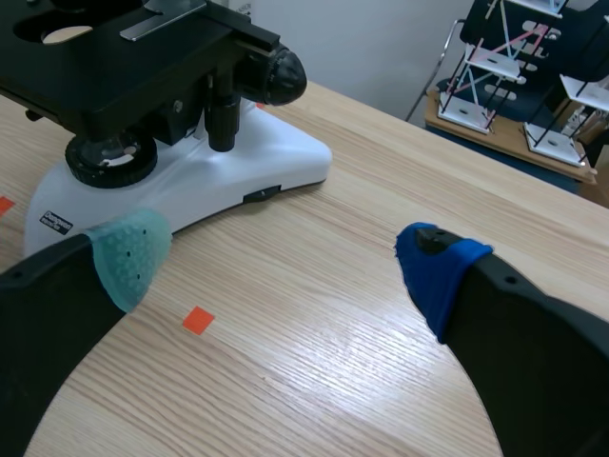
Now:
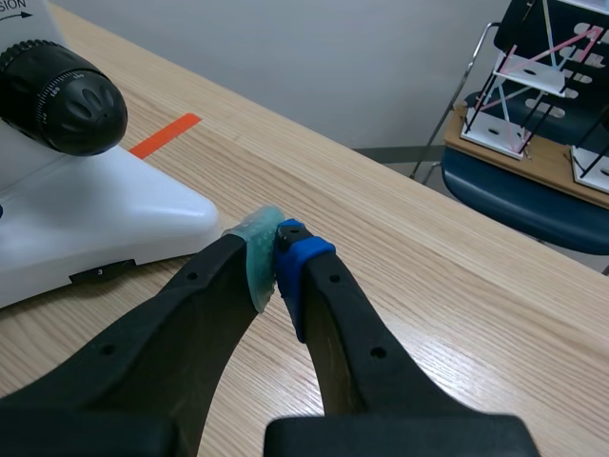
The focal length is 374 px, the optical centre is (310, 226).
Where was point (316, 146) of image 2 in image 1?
[366, 113]
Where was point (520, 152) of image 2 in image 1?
[487, 128]
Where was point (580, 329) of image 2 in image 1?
[564, 225]
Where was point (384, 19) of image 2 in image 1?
[365, 14]
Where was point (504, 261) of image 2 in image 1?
[511, 187]
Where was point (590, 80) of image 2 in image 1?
[535, 68]
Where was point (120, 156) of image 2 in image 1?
[262, 113]
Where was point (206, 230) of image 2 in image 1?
[326, 165]
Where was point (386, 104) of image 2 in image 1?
[365, 91]
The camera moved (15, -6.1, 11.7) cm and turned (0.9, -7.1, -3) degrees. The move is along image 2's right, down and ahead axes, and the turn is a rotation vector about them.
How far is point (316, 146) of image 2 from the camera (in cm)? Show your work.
In image 1: (366, 113)
Lens distortion: small
Corrected for the turn = (366, 113) rotated by (-0.9, 7.1, 3) degrees = (420, 121)
Disparity in x = 420 - 316 = 104 px
Pixels from centre = 420 - 310 = 110 px
Depth = (focal length * move right - pixels from centre * move ahead) / disparity = (374 * 15 - 110 * 11.7) / 104 = (5610 - 1287) / 104 = 4323 / 104 = 41.6 cm
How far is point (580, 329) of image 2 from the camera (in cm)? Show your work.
In image 1: (564, 225)
Lens distortion: small
Corrected for the turn = (564, 225) rotated by (-0.9, 7.1, 3) degrees = (638, 247)
Disparity in y = 247 - 329 = -82 px
Pixels from centre = 247 - 226 = 21 px
Depth = (focal length * move down - pixels from centre * move ahead) / disparity = (374 * (-6.1) - 21 * 11.7) / (-82) = (-2281.4 - 245.7) / (-82) = -2527.1 / (-82) = 30.8 cm
